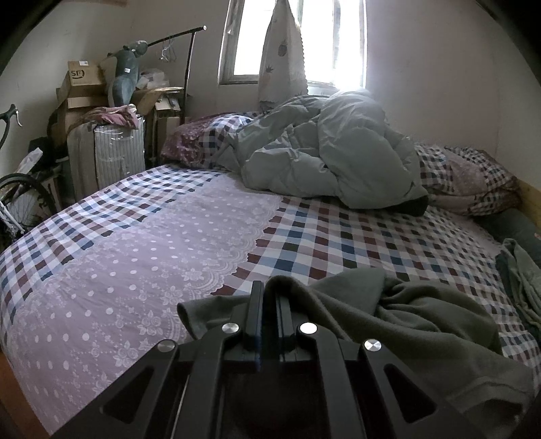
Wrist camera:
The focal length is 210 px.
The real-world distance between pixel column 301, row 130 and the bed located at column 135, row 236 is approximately 545 millimetres.
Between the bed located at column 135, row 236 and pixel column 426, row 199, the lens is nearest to the bed located at column 135, row 236.
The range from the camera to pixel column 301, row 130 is 587 millimetres.
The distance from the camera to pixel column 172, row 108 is 1047 millimetres.
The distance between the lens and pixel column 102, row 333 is 135 millimetres.
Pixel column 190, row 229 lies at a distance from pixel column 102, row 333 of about 253 millimetres.
